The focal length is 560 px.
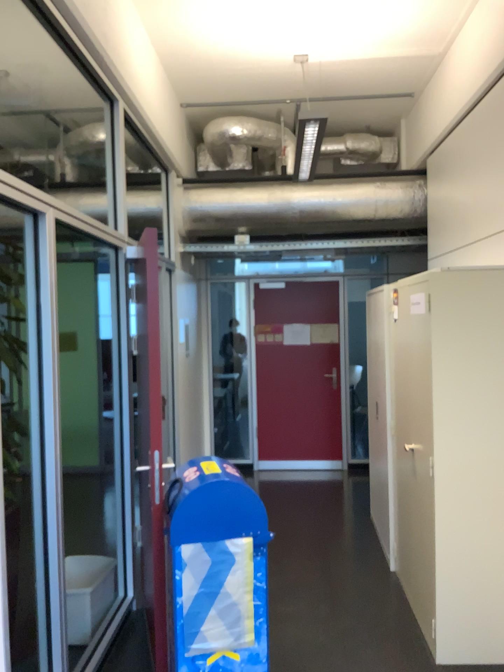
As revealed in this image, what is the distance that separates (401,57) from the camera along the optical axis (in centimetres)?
406

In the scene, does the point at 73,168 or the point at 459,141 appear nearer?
the point at 459,141

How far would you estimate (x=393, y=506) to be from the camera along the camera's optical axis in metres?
3.70

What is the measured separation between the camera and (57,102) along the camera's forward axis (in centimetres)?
339

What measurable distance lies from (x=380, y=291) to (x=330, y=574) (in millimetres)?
1923

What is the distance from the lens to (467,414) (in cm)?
267

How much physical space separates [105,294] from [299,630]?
215cm

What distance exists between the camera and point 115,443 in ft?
10.6

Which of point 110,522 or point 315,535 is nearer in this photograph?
point 110,522

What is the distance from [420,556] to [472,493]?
0.50m

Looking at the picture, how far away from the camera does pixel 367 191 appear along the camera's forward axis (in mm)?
4820

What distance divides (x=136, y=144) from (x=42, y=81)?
1.11 meters

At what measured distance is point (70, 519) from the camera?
3.11 metres

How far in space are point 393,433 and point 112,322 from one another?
1936 millimetres

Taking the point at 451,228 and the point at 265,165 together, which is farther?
the point at 265,165

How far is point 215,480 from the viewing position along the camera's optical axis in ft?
7.09

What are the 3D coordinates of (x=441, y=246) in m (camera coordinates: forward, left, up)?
(4.29, -1.44, 0.62)

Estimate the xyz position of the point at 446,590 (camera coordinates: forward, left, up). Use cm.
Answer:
(269, -93, -125)

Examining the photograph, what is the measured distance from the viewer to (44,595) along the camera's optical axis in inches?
89.2

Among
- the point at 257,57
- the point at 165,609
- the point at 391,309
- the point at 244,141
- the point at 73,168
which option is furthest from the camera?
the point at 244,141

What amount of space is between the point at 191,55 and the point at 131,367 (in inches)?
88.0

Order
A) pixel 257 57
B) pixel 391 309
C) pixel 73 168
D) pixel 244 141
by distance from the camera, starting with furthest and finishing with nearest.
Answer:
pixel 244 141
pixel 73 168
pixel 257 57
pixel 391 309

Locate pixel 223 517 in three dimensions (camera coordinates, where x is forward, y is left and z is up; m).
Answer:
(2.15, 0.11, -0.72)
